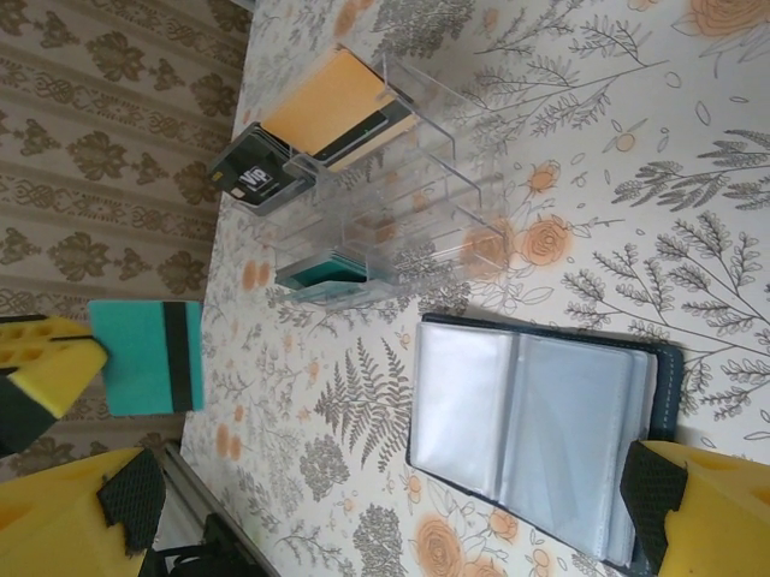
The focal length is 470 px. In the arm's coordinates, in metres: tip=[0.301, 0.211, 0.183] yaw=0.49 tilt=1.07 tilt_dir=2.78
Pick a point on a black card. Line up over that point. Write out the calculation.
Black card: pixel (259, 174)
Spot straight below the gripper: (696, 438)
Offset right in the image ≈ -0.223 m
Offset up in the image ≈ 0.188 m
Image right, in the arm's axes = (cos(yaw), sin(yaw)) = (cos(0.49), sin(0.49)) = (0.882, 0.471)
Image up, in the arm's axes = (-sin(yaw), cos(yaw)) = (-0.471, 0.882)
Move = offset right · image right + offset up · image up = -0.223 · (0.882, 0.471) + 0.188 · (-0.471, 0.882) = (-0.285, 0.061) m
Goal = tip + move = (0.301, 0.211) + (-0.285, 0.061) = (0.016, 0.272) m
Distance to move = √((-0.285)² + 0.061²) = 0.291 m
Lined up already (within 0.02 m)? 0.291 ≥ 0.02, so no
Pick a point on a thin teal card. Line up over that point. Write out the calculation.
Thin teal card: pixel (144, 357)
Spot straight below the gripper: (696, 438)
Offset right in the image ≈ -0.213 m
Offset up in the image ≈ 0.045 m
Image right, in the arm's axes = (cos(yaw), sin(yaw)) = (cos(0.49), sin(0.49)) = (0.882, 0.471)
Image up, in the arm's axes = (-sin(yaw), cos(yaw)) = (-0.471, 0.882)
Move = offset right · image right + offset up · image up = -0.213 · (0.882, 0.471) + 0.045 · (-0.471, 0.882) = (-0.209, -0.061) m
Goal = tip + move = (0.301, 0.211) + (-0.209, -0.061) = (0.092, 0.150) m
Distance to move = √((-0.209)² + (-0.061)²) = 0.218 m
Lined up already (within 0.02 m)? 0.218 ≥ 0.02, so no
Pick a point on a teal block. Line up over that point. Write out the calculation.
Teal block: pixel (325, 271)
Spot straight below the gripper: (696, 438)
Offset right in the image ≈ -0.208 m
Offset up in the image ≈ 0.119 m
Image right, in the arm's axes = (cos(yaw), sin(yaw)) = (cos(0.49), sin(0.49)) = (0.882, 0.471)
Image up, in the arm's axes = (-sin(yaw), cos(yaw)) = (-0.471, 0.882)
Move = offset right · image right + offset up · image up = -0.208 · (0.882, 0.471) + 0.119 · (-0.471, 0.882) = (-0.240, 0.007) m
Goal = tip + move = (0.301, 0.211) + (-0.240, 0.007) = (0.061, 0.218) m
Distance to move = √((-0.240)² + 0.007²) = 0.240 m
Lined up already (within 0.02 m)? 0.240 ≥ 0.02, so no
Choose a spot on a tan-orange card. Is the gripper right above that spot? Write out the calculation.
Tan-orange card: pixel (331, 102)
Spot straight below the gripper: (696, 438)
Offset right in the image ≈ -0.113 m
Offset up in the image ≈ 0.181 m
Image right, in the arm's axes = (cos(yaw), sin(yaw)) = (cos(0.49), sin(0.49)) = (0.882, 0.471)
Image up, in the arm's axes = (-sin(yaw), cos(yaw)) = (-0.471, 0.882)
Move = offset right · image right + offset up · image up = -0.113 · (0.882, 0.471) + 0.181 · (-0.471, 0.882) = (-0.185, 0.106) m
Goal = tip + move = (0.301, 0.211) + (-0.185, 0.106) = (0.116, 0.317) m
Distance to move = √((-0.185)² + 0.106²) = 0.213 m
Lined up (within 0.02 m)? 0.213 ≥ 0.02, so no
